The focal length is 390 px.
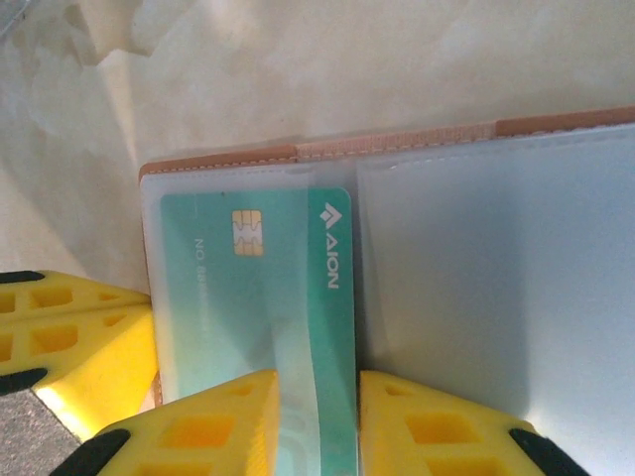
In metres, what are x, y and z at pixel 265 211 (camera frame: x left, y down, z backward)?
(0.012, -0.007, -0.091)

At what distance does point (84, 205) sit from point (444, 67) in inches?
5.09

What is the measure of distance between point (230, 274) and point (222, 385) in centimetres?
2.8

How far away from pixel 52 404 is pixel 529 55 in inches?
4.74

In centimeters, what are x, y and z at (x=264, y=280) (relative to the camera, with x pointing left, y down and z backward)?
(1.3, 0.9, -9.4)

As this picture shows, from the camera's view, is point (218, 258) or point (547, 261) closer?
point (547, 261)

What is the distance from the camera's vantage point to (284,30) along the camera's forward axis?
3.68 inches

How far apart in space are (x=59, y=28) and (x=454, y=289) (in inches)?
6.16

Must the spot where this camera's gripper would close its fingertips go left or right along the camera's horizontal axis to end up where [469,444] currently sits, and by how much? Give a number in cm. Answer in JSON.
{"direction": "right", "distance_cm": 2.3}

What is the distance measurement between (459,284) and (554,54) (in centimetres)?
4.5

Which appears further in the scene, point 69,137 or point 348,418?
point 69,137

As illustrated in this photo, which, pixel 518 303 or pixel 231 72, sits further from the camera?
pixel 231 72

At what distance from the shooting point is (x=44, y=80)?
144 mm

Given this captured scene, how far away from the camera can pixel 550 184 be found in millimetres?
67

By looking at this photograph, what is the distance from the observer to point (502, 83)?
7.3 cm

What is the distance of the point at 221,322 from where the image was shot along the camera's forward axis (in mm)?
102

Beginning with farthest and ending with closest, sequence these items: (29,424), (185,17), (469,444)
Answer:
(185,17), (29,424), (469,444)

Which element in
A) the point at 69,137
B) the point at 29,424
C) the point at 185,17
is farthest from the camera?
the point at 69,137

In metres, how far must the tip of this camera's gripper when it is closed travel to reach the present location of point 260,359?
0.017

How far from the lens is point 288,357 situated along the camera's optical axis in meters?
0.094

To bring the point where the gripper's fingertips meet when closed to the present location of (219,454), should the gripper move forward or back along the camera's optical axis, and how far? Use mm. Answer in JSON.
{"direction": "back", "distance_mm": 36}

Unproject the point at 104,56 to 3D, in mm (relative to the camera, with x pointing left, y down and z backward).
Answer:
(69, -61, -126)

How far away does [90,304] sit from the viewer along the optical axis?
0.363 ft

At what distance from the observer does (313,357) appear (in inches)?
3.58

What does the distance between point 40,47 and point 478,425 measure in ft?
0.598

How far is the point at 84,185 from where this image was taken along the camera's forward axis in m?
0.140

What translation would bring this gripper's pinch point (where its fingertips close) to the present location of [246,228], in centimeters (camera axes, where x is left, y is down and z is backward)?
(1.8, -3.9, -0.1)
